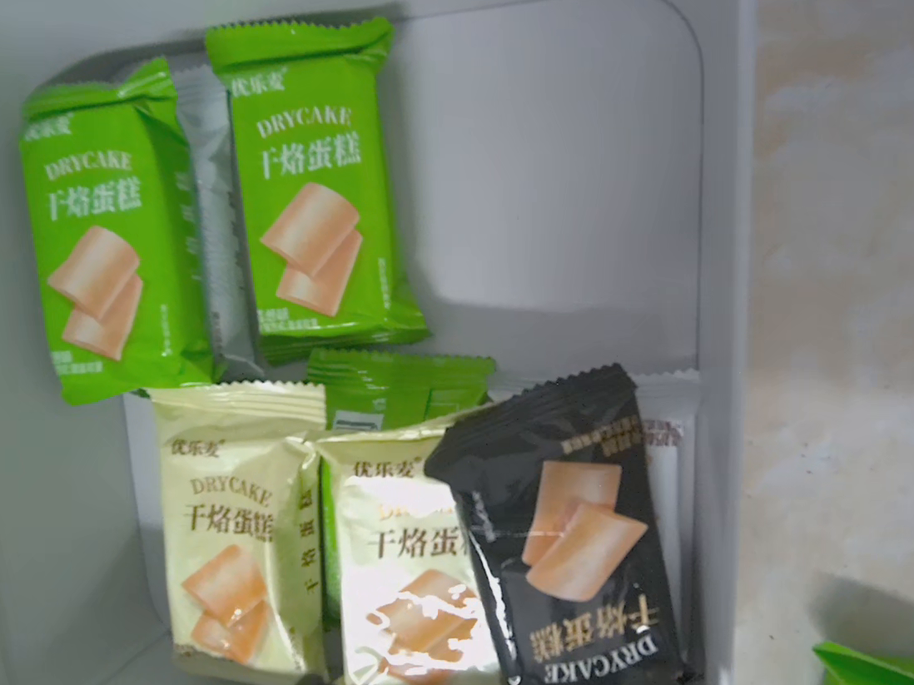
1. If the photo were flipped vertically, which side would the cookies be on, right or left?
left
2. With scissors working down from the picture's top, which of the black packet at column 573, row 525 or the cookies do they reach first?
the cookies
3. Tearing strips off a print of this image starting at its top, which of the black packet at column 573, row 525 or the cookies is torn away first?
the cookies
4. If I'm looking into the lens and want the cream packet at column 417, row 568 moved next to the black packet at column 573, row 525, do I move it to my left or right?
left
5. If the image's left-right axis were reversed, which side of the black packet at column 573, row 525 would the cookies be on: right or left?
right
